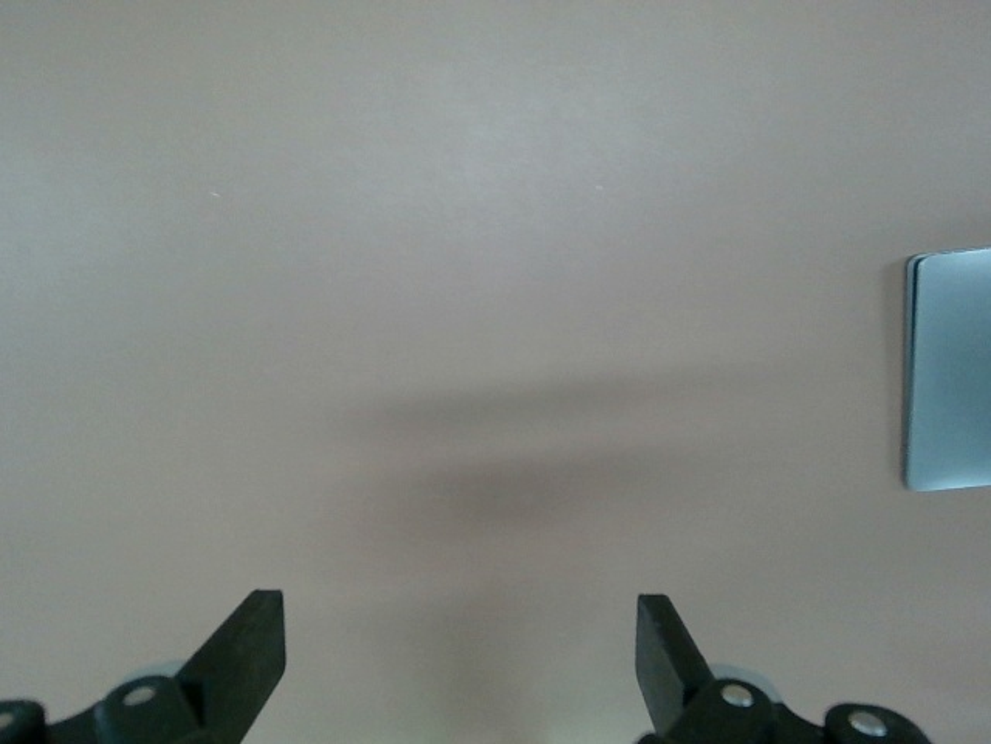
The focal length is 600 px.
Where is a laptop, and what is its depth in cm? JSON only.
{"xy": [951, 369], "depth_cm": 51.1}
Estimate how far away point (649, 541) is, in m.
0.559
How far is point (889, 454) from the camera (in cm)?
53.3
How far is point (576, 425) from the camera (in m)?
0.540
